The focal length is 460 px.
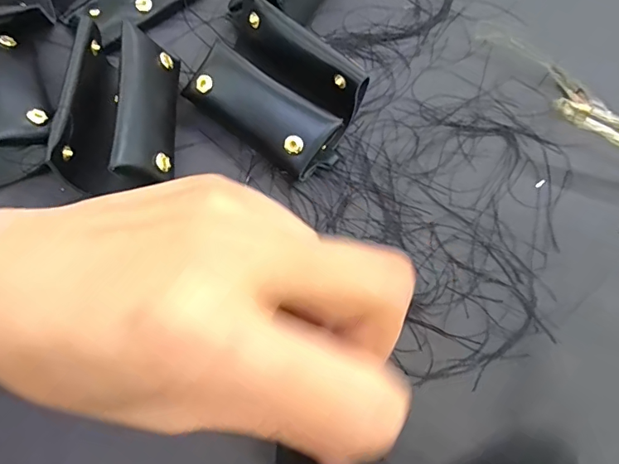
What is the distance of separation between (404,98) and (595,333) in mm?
165

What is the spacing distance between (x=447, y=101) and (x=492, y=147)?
0.130ft

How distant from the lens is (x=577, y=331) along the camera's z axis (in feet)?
0.80

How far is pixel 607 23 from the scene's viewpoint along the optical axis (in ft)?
1.09

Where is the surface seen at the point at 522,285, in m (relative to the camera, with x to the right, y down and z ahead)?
(0.110, 0.028, 0.253)

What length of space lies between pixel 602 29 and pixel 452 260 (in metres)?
0.21

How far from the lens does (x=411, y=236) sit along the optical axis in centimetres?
25.7

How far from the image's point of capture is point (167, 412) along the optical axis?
0.365 feet

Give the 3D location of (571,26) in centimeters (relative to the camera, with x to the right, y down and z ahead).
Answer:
(17.3, -13.7, 32.5)

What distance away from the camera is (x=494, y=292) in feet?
0.82

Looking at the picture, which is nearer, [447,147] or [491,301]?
[491,301]

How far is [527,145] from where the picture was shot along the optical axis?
11.30 inches

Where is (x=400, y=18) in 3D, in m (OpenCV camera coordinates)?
(0.060, -0.142, 0.315)

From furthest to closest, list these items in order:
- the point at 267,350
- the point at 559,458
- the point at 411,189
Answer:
1. the point at 411,189
2. the point at 559,458
3. the point at 267,350

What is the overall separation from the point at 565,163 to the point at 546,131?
0.90 inches

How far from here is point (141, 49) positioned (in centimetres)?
24.4

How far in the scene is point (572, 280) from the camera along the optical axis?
0.26 meters

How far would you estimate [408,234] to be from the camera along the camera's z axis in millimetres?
257

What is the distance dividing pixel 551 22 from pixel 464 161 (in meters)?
0.13

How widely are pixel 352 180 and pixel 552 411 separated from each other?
150 mm

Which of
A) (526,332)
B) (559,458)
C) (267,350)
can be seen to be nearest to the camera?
(267,350)

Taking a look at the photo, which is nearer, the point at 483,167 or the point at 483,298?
the point at 483,298

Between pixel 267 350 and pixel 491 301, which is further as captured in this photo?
pixel 491 301
